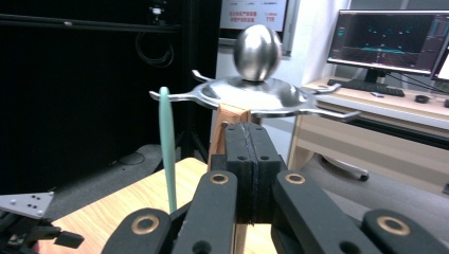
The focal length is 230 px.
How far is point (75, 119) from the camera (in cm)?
134.9
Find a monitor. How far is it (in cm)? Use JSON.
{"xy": [387, 41], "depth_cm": 143.2}
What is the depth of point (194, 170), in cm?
76.0
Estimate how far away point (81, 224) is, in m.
0.525
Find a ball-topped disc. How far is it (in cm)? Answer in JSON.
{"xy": [257, 50], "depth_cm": 14.0}
